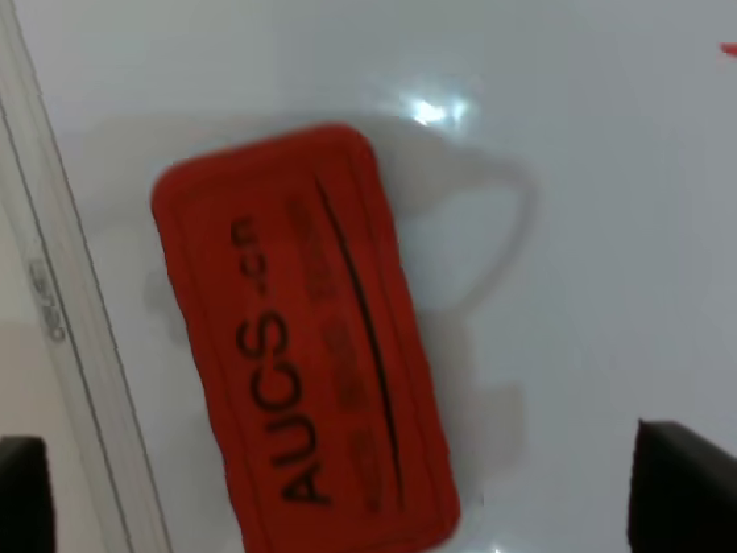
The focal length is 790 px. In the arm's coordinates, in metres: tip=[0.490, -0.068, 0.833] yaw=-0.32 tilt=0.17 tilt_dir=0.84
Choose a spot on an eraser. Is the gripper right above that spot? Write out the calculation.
Eraser: pixel (303, 358)
Going straight down, the gripper lands at: (309, 320)
Offset right in the picture ≈ -0.001 m
Offset up in the picture ≈ -0.009 m
Picture right, in the arm's axes = (cos(yaw), sin(yaw)) = (cos(-0.32), sin(-0.32)) = (0.949, -0.315)
Picture up, in the arm's axes = (-sin(yaw), cos(yaw)) = (0.315, 0.949)
Move = offset right × picture right + offset up × picture up = -0.001 × (0.949, -0.315) + (-0.009) × (0.315, 0.949) = (-0.004, -0.008) m
New position = tip + move = (0.490, -0.068) + (-0.004, -0.008) = (0.486, -0.076) m
Distance to move = √((-0.004)² + (-0.008)²) = 0.009 m
Lined up (within 0.02 m)? 0.009 < 0.02, so yes
